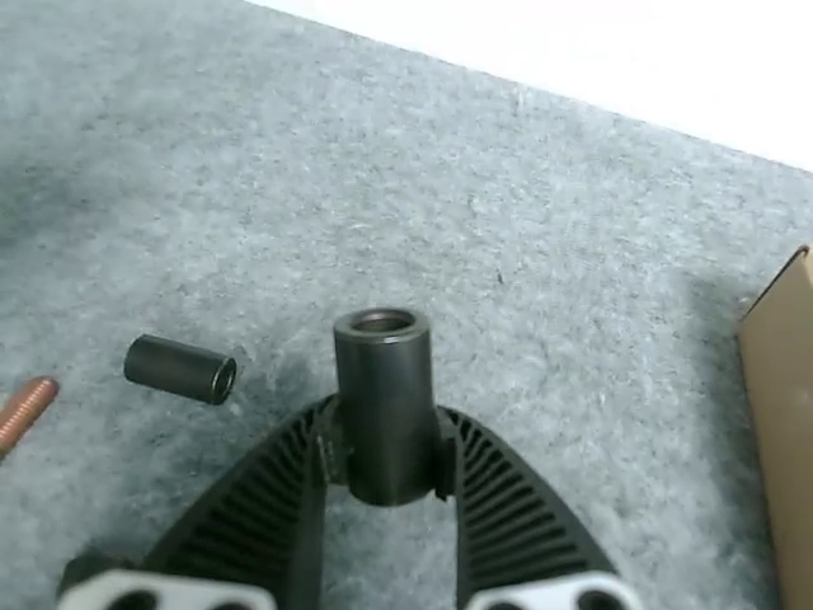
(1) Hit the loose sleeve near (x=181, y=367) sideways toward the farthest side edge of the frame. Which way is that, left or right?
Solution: right
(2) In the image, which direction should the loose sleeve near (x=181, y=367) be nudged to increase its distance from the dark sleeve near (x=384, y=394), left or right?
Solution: left
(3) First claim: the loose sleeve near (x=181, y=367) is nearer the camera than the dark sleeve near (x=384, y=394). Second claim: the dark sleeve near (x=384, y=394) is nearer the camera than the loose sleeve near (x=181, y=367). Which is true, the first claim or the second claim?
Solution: the second claim
